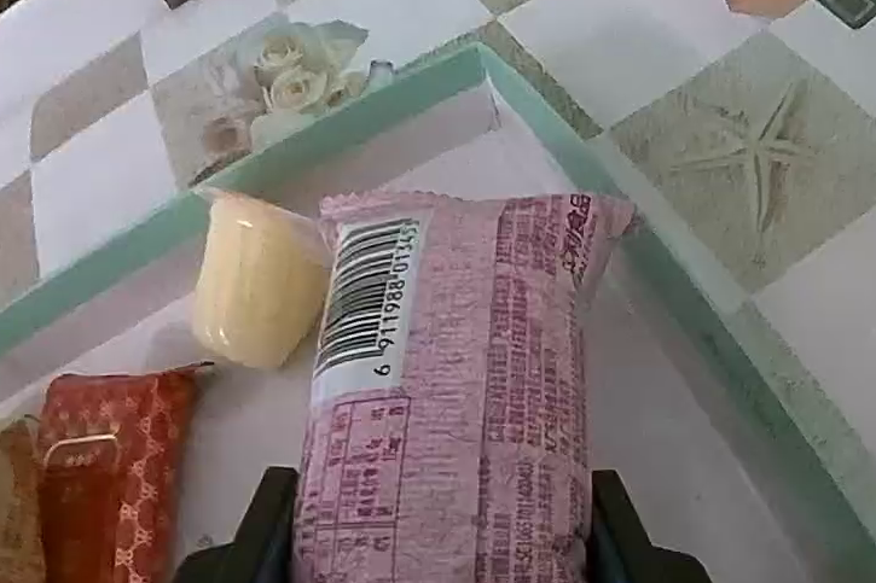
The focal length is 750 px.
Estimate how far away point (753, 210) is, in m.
0.17
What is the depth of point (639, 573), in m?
0.09
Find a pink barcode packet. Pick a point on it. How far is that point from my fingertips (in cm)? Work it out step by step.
Where the fingertips would meet: pixel (438, 497), depth ~ 12.9 cm
Pink barcode packet: pixel (448, 443), depth ~ 10.0 cm
Forward = object depth - fingertip depth = 10.0 - 12.9 = -2.9 cm
Right of the fingertips ~ 0.1 cm
Down from the fingertips ~ -1.6 cm
Total distance = sqrt(forward**2 + right**2 + down**2) = sqrt((-2.9)**2 + 0.1**2 + (-1.6)**2) = 3.3 cm
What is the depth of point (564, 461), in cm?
10.2
